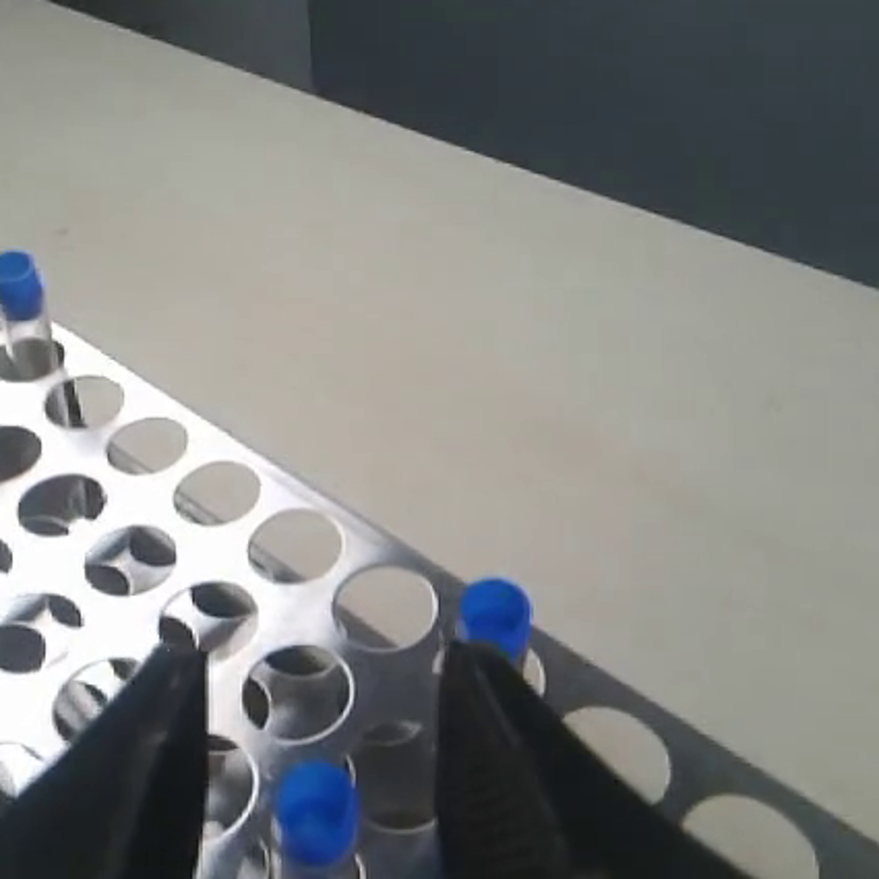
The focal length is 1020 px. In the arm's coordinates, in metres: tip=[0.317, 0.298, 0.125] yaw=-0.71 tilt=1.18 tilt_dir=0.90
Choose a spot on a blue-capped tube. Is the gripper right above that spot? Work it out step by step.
Blue-capped tube: pixel (317, 807)
Spot straight below the gripper: (336, 826)
Error right in the picture ≈ -0.003 m
Error up in the picture ≈ 0.002 m
Picture right, in the arm's axes = (cos(yaw), sin(yaw)) = (cos(-0.71), sin(-0.71)) = (0.758, -0.652)
Picture up, in the arm's axes = (-sin(yaw), cos(yaw)) = (0.652, 0.758)
Move = error right * picture right + error up * picture up = -0.003 * (0.758, -0.652) + 0.002 * (0.652, 0.758) = (-0.001, 0.003) m
Goal = tip + move = (0.317, 0.298) + (-0.001, 0.003) = (0.316, 0.301) m
Distance to move = sqrt((-0.001)^2 + 0.003^2) = 0.003 m
Lined up (within 0.02 m)? 0.003 < 0.02, so yes
